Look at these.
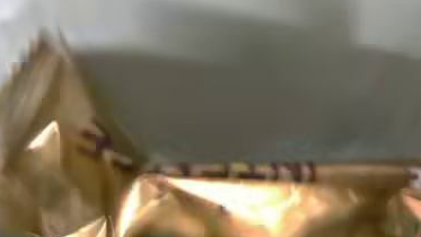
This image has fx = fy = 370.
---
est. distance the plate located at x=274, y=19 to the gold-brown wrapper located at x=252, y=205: 50 millimetres
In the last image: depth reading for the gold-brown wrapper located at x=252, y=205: 97 millimetres
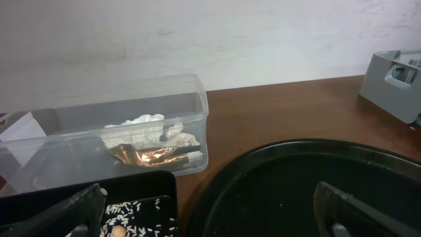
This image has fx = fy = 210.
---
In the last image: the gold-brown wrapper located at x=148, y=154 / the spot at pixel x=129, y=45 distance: 347 millimetres
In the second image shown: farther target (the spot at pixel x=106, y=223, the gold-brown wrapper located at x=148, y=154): the gold-brown wrapper located at x=148, y=154
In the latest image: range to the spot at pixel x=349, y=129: 418 millimetres
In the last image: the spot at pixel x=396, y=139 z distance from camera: 382 millimetres
